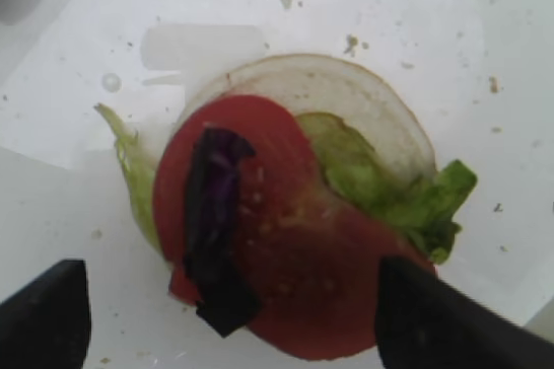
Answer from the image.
Counting only the direction the gripper points, the cabbage is ahead of the jaw tips by 0.6 inches.
Only counting the approach direction, the tomato is forward of the fingertip plane by 0.9 inches.
In the wrist camera view, aligning the jaws with the cabbage takes a move of 0.2 inches left and 0.4 inches up.
The pale round bun lies ahead of the gripper tips, along the gripper axis, by 1.6 inches.
Measured sideways from the fingers, the position of the pale round bun is 1.6 inches right.
For the fingers to line up with the tomato, the hand should shift 0.6 inches right.
